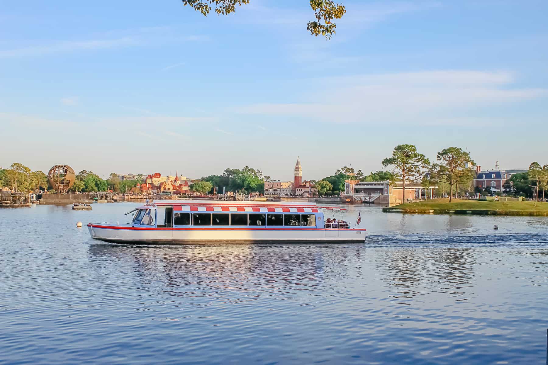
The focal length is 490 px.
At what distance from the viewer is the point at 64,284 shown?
24.8 meters

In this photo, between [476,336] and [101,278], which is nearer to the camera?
[476,336]

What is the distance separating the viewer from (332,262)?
33.6m

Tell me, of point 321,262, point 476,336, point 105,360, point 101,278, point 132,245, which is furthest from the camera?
point 132,245

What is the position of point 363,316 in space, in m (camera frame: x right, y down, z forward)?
(3.49, 5.22, 19.09)

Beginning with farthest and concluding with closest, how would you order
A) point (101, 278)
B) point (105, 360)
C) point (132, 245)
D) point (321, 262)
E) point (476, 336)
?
point (132, 245) → point (321, 262) → point (101, 278) → point (476, 336) → point (105, 360)

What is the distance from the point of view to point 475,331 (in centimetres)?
1723

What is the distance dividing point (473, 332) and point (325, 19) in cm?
1178

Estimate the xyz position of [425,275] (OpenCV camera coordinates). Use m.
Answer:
(8.92, 5.46, 28.97)

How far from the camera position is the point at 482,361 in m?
14.4

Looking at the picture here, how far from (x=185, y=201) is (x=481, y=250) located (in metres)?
26.3

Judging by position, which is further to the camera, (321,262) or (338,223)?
(338,223)

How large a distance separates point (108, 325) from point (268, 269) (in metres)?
13.6

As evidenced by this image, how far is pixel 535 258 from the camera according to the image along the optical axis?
36.8 meters

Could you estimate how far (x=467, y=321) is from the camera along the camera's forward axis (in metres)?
18.5

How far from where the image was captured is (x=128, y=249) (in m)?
38.4

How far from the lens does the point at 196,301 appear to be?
21344mm

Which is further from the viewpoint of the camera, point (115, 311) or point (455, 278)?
point (455, 278)

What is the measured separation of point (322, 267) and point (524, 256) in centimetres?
1716

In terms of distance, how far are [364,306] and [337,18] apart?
39.1ft

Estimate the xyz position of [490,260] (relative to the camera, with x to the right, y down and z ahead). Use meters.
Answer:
(15.50, 5.61, 35.19)

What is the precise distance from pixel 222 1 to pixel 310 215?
29.2 m

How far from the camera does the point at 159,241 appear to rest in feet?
132
